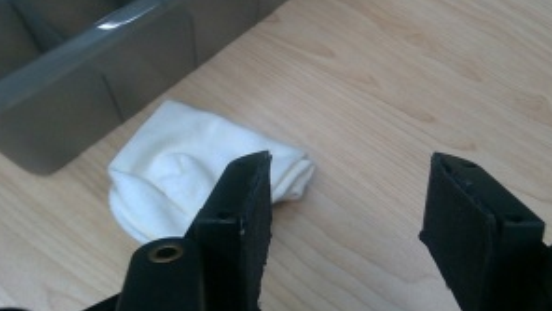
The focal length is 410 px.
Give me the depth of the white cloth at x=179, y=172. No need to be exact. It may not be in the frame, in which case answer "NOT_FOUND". about 21 cm
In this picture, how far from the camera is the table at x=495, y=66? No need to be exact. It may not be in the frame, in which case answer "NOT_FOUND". about 30 cm
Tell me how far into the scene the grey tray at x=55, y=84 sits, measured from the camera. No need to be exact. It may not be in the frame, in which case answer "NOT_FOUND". about 18 cm
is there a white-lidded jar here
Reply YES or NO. NO
